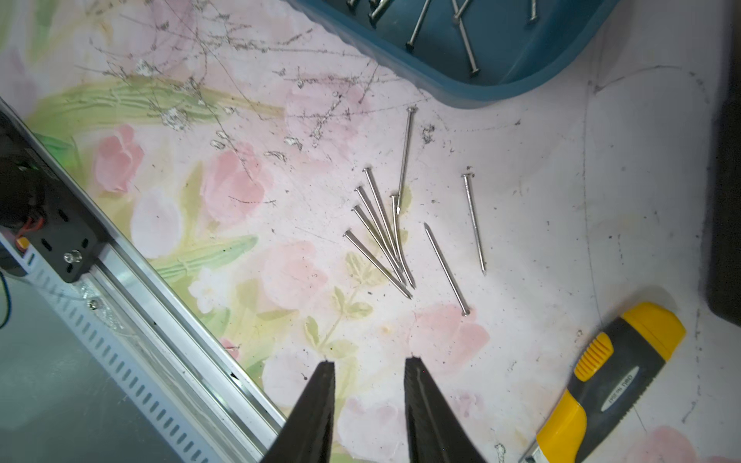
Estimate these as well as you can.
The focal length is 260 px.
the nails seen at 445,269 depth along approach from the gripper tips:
4in
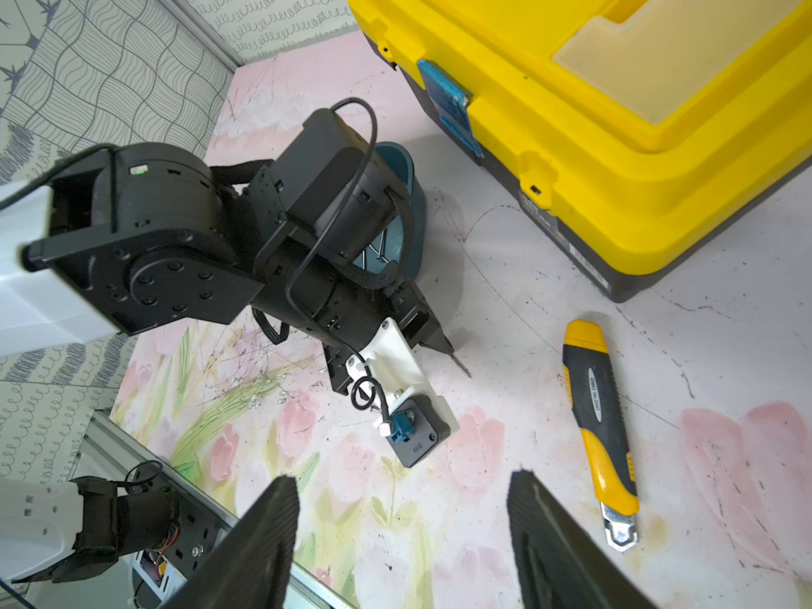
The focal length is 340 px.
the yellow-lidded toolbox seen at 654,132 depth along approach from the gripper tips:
4in
